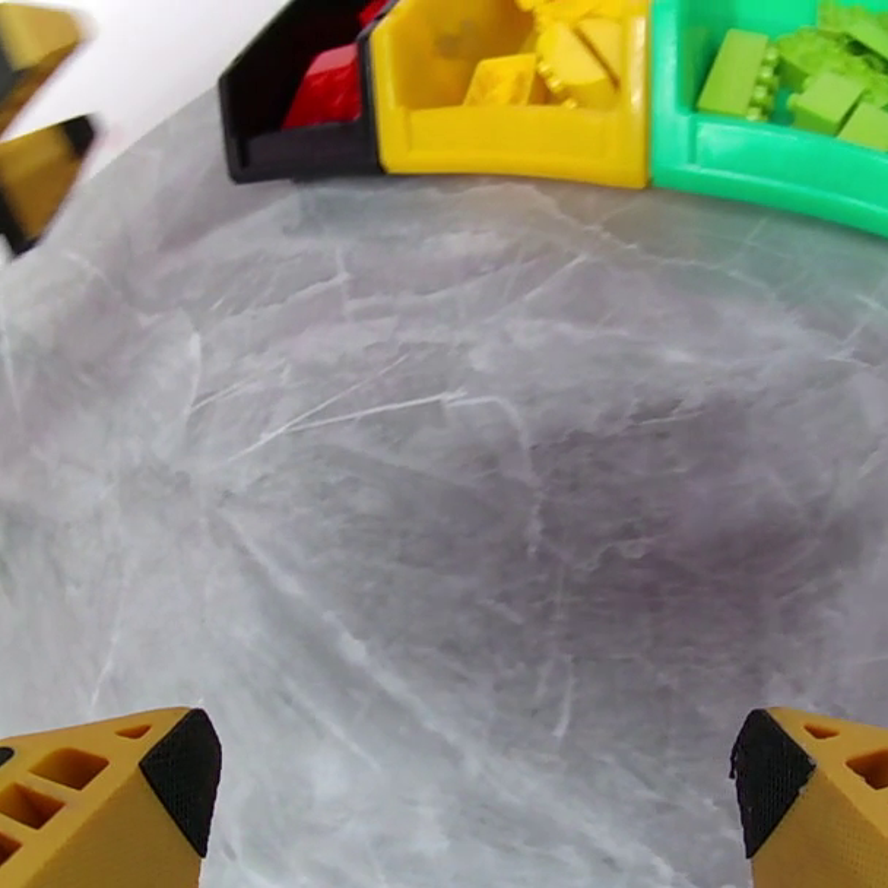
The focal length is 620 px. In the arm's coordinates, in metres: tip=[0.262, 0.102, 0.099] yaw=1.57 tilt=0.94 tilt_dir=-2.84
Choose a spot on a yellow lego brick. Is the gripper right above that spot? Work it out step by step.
Yellow lego brick: pixel (506, 78)
Where the gripper would land: (599, 723)
Error right in the image ≈ -0.010 m
Error up in the image ≈ 0.272 m
Image right, in the arm's axes = (cos(yaw), sin(yaw)) = (cos(1.57), sin(1.57)) = (0.001, 1.000)
Image up, in the arm's axes = (-sin(yaw), cos(yaw)) = (-1.000, 0.001)
Move = error right × image right + error up × image up = -0.010 × (0.001, 1.000) + 0.272 × (-1.000, 0.001) = (-0.272, -0.010) m
Target = tip + move = (0.262, 0.102) + (-0.272, -0.010) = (-0.010, 0.092) m
Length of the move = √((-0.272)² + (-0.010)²) = 0.272 m
Lined up (within 0.02 m)? 0.272 ≥ 0.02, so no
